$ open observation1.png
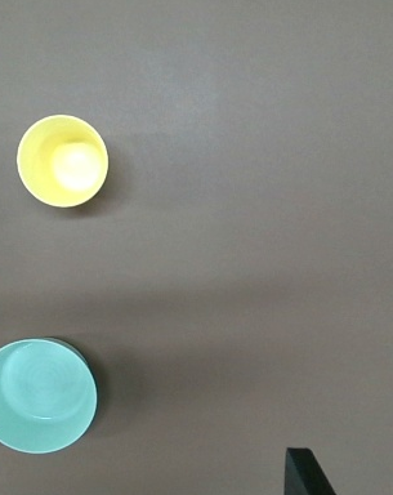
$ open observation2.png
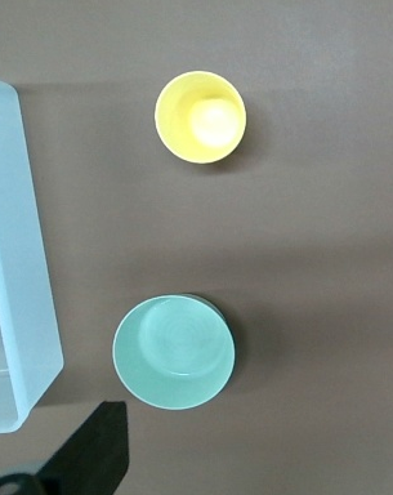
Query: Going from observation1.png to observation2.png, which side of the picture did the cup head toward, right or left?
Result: right
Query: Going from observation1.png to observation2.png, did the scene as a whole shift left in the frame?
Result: no
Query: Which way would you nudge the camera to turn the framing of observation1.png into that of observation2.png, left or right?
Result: left
